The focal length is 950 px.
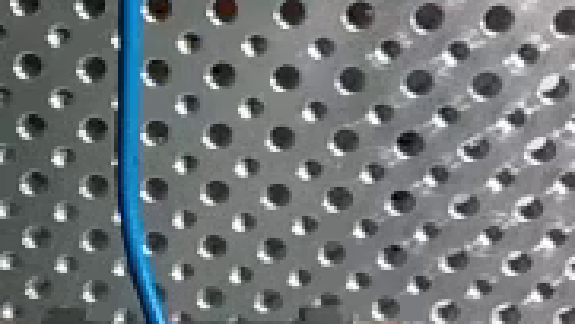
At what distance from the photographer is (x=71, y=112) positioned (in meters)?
0.30

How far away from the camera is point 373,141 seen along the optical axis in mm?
306

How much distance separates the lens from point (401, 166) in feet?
1.01

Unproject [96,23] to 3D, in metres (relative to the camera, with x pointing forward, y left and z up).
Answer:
(0.289, 0.058, 0.042)

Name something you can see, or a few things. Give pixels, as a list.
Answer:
- cable [125, 100]

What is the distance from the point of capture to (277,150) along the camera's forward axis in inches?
12.05

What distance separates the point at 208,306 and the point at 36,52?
105mm

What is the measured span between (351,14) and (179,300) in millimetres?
112

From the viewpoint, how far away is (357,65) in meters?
0.30

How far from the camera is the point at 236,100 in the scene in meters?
0.30

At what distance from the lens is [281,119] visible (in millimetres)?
302

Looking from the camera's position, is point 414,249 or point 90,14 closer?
point 90,14

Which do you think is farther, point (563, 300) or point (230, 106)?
point (563, 300)

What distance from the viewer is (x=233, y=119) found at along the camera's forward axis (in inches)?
11.86

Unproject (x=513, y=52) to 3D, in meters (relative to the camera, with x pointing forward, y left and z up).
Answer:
(0.296, -0.066, 0.032)

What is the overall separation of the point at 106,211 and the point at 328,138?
0.253 feet

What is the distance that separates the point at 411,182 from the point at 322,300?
0.05 m
